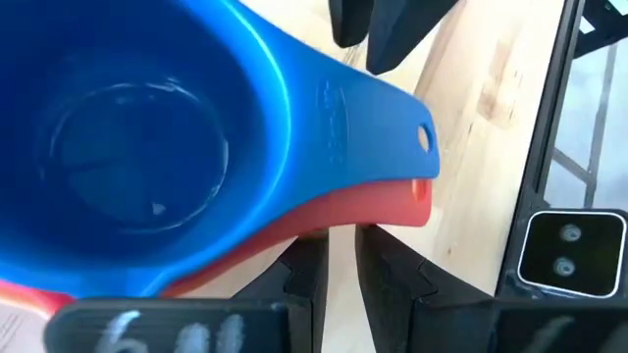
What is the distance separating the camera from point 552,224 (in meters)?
0.172

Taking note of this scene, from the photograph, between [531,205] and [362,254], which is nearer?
[362,254]

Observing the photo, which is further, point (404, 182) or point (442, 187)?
point (442, 187)

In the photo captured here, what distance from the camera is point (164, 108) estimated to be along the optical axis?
117 millimetres

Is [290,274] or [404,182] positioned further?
[404,182]

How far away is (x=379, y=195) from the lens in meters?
0.096

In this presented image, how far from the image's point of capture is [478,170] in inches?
7.51

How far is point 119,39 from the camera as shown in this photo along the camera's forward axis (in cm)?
9.8

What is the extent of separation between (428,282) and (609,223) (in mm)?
147

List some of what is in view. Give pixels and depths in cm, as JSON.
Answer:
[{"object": "blue cup", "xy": [147, 137], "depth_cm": 11.4}]

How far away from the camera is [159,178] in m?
0.113

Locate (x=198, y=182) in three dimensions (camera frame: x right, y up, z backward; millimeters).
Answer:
(-43, -1, -117)

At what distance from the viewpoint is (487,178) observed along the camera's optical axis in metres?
0.193

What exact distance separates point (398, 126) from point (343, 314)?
0.300 ft

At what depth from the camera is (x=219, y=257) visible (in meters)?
0.067

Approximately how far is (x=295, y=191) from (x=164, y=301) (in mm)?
43

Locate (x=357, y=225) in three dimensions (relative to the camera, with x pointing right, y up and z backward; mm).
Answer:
(13, -14, -101)

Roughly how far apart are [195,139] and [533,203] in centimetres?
20.3
